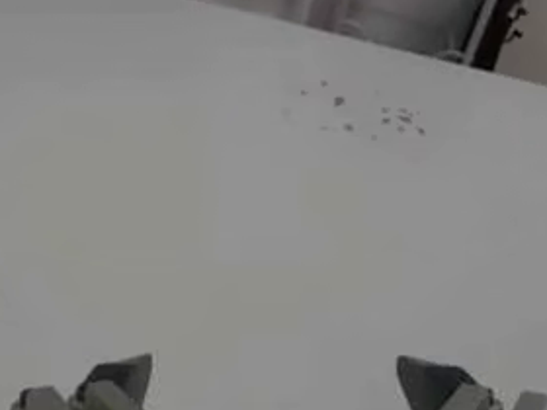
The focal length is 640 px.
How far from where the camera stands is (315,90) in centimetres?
53.1

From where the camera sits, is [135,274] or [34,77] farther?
[34,77]

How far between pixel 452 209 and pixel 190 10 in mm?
335

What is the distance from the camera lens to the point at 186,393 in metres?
0.27

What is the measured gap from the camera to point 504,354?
32.9 centimetres

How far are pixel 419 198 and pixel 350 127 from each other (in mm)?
90

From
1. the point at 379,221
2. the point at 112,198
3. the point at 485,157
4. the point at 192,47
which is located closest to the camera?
the point at 112,198

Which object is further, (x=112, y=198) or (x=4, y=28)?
(x=4, y=28)

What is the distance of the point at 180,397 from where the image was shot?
26.5 centimetres

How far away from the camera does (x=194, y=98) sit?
478mm

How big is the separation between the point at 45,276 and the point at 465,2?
5.758 ft

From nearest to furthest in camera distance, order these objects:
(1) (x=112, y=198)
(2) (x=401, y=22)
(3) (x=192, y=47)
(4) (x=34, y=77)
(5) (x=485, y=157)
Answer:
(1) (x=112, y=198) → (4) (x=34, y=77) → (5) (x=485, y=157) → (3) (x=192, y=47) → (2) (x=401, y=22)

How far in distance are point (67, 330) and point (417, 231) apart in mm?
220

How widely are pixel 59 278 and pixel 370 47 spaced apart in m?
0.43

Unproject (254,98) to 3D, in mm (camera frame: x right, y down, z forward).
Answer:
(-15, -82, 498)

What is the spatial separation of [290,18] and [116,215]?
4.364 feet

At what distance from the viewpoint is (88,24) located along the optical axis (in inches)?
21.52

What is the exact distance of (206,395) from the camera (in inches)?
10.58

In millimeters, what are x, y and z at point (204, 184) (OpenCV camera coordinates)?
(-43, -12, 392)

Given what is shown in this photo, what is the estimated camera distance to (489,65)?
183.9 centimetres

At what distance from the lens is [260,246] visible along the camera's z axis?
355 millimetres

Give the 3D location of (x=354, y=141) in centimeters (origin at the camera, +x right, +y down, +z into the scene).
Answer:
(5.9, -4.7, 47.6)
